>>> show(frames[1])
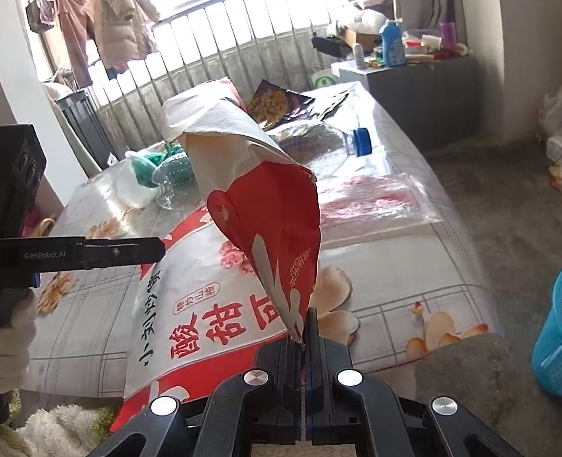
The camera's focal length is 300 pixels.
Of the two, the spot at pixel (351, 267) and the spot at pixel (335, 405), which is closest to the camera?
spot at pixel (335, 405)
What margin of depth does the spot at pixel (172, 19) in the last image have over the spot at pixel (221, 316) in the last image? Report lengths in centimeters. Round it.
166
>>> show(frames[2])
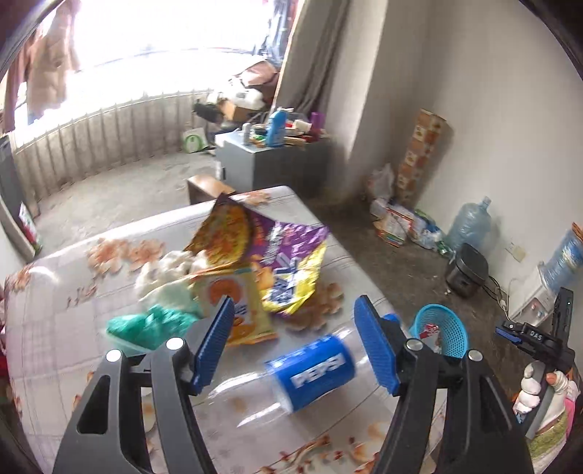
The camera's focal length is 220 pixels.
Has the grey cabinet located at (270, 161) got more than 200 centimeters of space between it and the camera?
no
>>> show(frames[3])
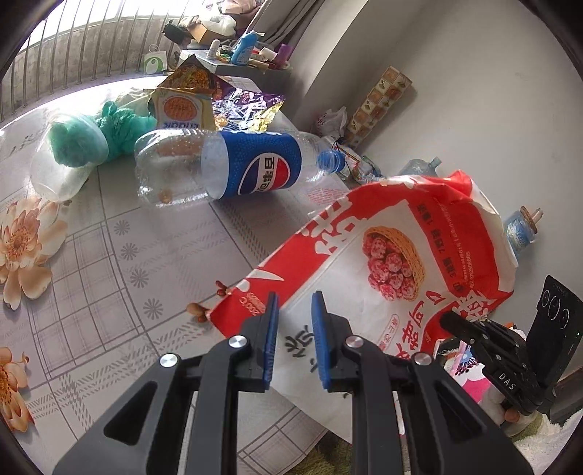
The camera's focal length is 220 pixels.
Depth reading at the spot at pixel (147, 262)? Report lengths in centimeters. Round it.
15
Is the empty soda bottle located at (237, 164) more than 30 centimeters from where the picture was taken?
no
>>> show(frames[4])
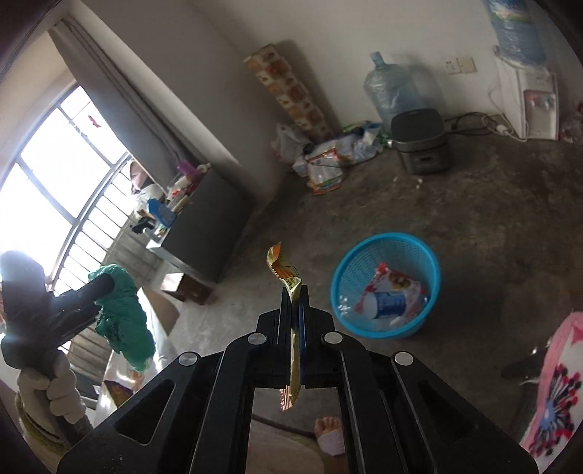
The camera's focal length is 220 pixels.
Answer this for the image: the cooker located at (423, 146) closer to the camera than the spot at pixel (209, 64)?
yes
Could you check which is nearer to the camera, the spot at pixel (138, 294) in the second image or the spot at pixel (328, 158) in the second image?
spot at pixel (138, 294) in the second image
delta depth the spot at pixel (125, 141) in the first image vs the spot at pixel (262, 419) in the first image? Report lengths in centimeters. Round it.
232
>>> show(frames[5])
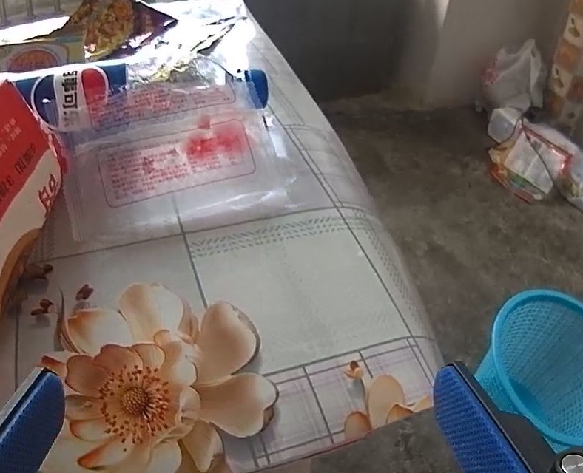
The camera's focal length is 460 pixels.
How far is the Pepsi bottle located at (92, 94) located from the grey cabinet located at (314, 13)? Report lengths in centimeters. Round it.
101
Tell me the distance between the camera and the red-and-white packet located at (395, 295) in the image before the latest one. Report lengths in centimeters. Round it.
45
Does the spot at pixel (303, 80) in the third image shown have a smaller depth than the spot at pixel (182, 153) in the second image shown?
yes
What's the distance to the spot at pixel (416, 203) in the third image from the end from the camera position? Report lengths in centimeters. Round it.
15
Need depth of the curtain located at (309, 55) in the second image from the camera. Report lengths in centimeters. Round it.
99
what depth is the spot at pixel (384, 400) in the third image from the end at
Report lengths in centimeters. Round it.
5
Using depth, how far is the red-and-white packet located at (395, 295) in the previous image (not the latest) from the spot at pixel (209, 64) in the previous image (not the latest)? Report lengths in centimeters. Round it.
150
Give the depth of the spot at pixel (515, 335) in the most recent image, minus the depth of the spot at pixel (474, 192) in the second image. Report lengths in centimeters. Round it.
-49
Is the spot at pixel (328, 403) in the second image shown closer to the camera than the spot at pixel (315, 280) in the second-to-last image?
yes
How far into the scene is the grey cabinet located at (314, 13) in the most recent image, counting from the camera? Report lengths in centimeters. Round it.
112
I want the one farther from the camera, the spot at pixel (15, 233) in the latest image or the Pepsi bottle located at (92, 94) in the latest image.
Pepsi bottle located at (92, 94) in the latest image
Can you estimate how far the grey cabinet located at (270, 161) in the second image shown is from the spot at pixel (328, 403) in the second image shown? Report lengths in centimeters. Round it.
98
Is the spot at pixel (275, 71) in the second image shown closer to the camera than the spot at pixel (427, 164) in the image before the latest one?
no
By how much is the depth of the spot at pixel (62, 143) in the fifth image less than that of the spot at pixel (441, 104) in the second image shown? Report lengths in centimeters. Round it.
84
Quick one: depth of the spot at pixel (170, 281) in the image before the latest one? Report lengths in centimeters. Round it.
117
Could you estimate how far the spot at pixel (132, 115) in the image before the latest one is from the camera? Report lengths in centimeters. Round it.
97
